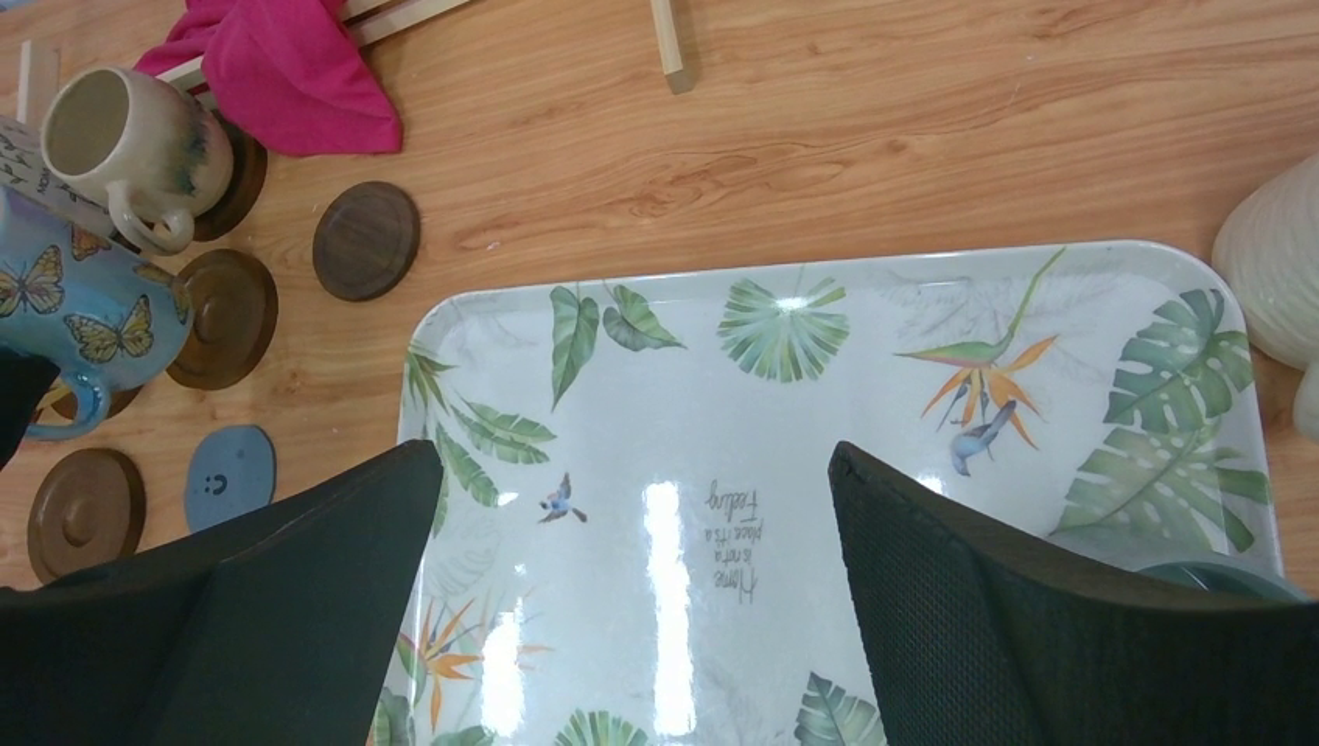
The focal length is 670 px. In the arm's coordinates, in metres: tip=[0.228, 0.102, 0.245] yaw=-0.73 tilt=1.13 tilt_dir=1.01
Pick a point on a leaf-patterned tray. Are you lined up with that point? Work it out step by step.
Leaf-patterned tray: pixel (633, 407)
Spot straight below the gripper: (778, 499)
Gap right in the image ≈ -0.082 m
Gap up in the image ≈ 0.053 m
Image right, in the arm's axes = (cos(yaw), sin(yaw)) = (cos(-0.73), sin(-0.73)) = (0.745, -0.667)
Image up, in the arm's axes = (-sin(yaw), cos(yaw)) = (0.667, 0.745)
Move = gap right × image right + gap up × image up = -0.082 × (0.745, -0.667) + 0.053 × (0.667, 0.745) = (-0.026, 0.094) m
New position = tip + move = (0.228, 0.102) + (-0.026, 0.094) = (0.202, 0.196) m
Distance to move = √((-0.026)² + 0.094²) = 0.098 m
Lined up (within 0.02 m)? 0.098 ≥ 0.02, so no
